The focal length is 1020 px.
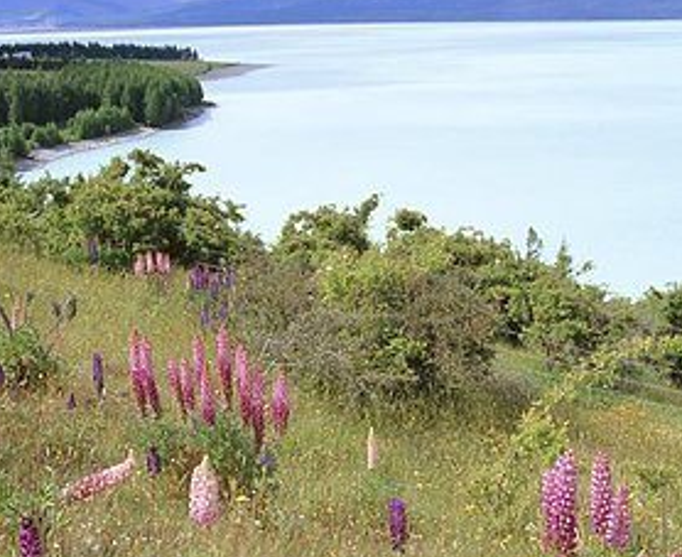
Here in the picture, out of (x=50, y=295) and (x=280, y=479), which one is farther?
(x=50, y=295)

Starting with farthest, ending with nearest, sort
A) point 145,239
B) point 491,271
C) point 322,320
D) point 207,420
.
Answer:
point 491,271, point 145,239, point 322,320, point 207,420

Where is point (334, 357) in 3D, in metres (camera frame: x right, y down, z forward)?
(-0.07, 0.81, 10.41)

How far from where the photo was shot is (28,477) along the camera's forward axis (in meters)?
5.51

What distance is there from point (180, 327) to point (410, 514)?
6.29 metres

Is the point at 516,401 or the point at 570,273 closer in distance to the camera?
the point at 516,401

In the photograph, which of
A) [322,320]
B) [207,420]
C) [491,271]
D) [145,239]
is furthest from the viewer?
[491,271]

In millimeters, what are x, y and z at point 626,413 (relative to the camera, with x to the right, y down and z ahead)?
(3936, 1869, 14058)

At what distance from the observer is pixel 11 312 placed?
401 inches

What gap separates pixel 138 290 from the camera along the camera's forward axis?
46.3ft

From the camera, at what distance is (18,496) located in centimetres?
428

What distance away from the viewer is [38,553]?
342cm

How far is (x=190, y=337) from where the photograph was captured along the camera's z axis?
11531 millimetres

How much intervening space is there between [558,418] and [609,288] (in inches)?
772

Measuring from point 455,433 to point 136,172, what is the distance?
33.6 ft

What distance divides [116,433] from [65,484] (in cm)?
117

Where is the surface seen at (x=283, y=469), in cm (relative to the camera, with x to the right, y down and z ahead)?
(-37, 124, 656)

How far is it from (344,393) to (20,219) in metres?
9.11

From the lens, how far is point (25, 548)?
11.0 feet

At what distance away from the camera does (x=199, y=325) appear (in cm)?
1177

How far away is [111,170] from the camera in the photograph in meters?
18.2

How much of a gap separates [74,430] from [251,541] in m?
2.08

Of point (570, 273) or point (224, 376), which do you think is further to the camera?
point (570, 273)
